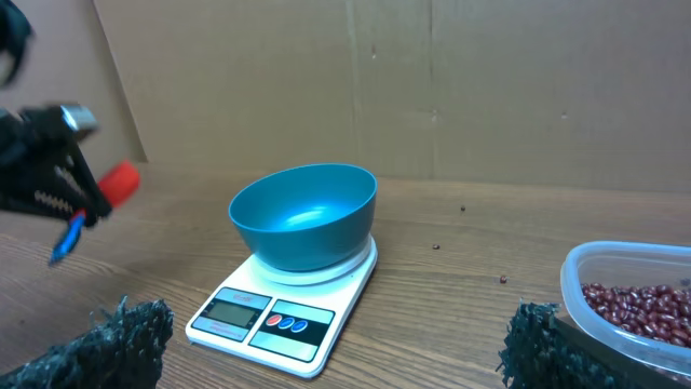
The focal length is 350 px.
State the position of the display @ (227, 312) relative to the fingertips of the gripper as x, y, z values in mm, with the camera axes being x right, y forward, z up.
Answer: (-119, 265, -89)
